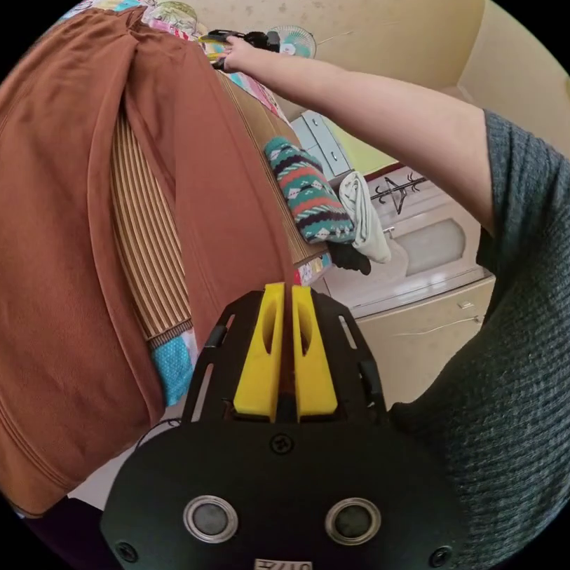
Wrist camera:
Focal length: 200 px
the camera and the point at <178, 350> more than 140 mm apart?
Yes.

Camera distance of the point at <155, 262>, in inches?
9

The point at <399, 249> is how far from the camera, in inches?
102

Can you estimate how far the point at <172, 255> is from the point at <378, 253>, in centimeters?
94

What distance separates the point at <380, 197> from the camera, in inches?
95

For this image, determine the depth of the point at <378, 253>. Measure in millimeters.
935

